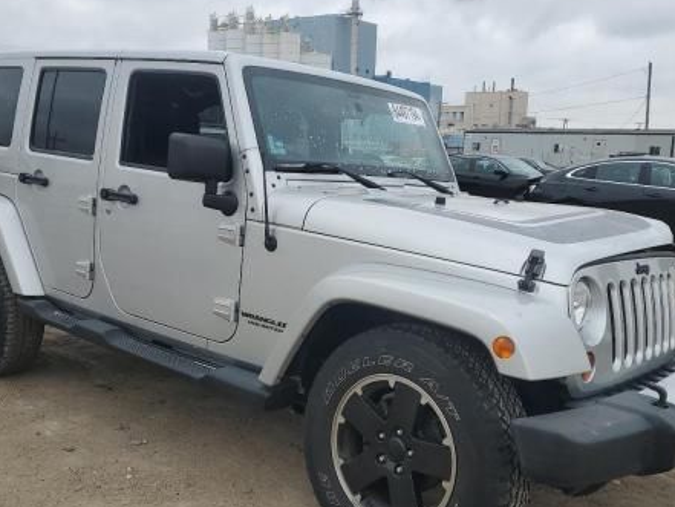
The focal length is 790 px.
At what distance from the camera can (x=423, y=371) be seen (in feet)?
8.88

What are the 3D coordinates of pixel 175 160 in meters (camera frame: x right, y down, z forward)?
(-0.66, -0.38, 3.25)

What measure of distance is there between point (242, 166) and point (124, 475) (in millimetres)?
1552

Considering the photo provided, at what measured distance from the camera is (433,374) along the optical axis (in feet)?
8.79

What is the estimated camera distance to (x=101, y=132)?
13.6 feet

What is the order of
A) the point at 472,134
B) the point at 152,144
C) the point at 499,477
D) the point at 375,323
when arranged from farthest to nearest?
the point at 472,134 → the point at 152,144 → the point at 375,323 → the point at 499,477

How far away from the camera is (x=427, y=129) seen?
14.9 ft

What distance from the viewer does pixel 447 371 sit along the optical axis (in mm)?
2662

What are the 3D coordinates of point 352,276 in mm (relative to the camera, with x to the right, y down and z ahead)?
(57, 86, 2929)

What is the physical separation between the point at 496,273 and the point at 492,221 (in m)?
0.40

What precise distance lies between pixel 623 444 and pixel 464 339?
63 cm

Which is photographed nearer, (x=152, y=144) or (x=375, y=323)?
(x=375, y=323)

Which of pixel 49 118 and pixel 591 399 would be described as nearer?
pixel 591 399

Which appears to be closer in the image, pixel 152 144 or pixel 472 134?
pixel 152 144

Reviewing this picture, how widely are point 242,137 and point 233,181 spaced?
196 millimetres

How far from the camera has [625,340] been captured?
2945 mm

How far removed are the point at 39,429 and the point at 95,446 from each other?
406 mm

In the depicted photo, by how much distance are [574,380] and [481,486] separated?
0.49 m

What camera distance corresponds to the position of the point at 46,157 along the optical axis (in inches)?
175

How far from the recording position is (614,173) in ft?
39.9

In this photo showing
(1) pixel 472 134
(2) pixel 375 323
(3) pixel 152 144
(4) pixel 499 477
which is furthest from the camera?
(1) pixel 472 134

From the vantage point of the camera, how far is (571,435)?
7.86ft

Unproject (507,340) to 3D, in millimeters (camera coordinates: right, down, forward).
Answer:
(543, 279, 2504)
